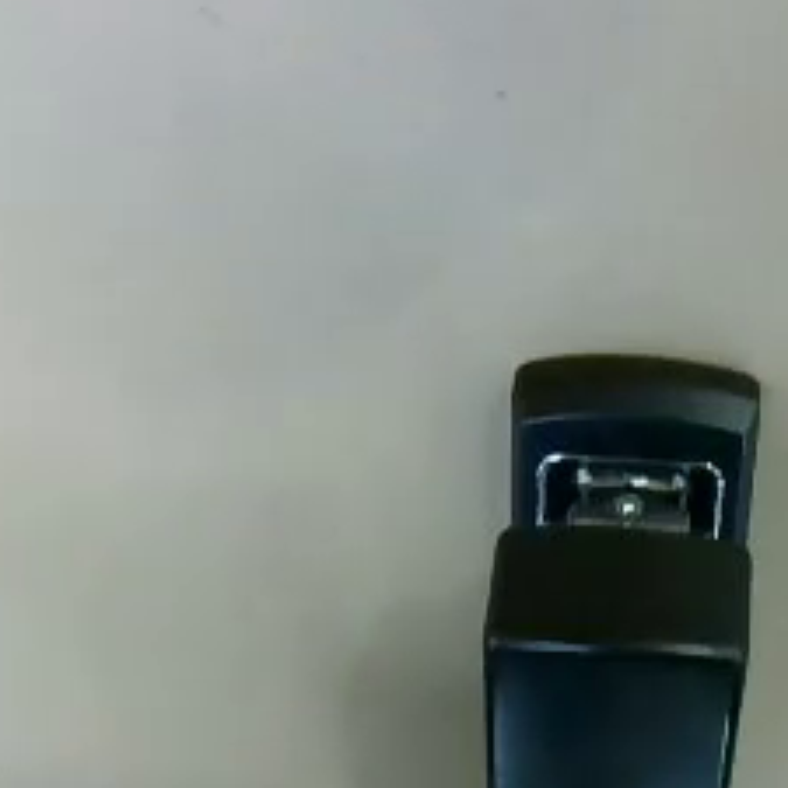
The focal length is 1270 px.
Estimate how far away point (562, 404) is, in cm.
16.2
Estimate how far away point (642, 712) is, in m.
0.13
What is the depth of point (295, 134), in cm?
15.8
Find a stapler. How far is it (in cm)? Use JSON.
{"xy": [625, 747], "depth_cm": 13.1}
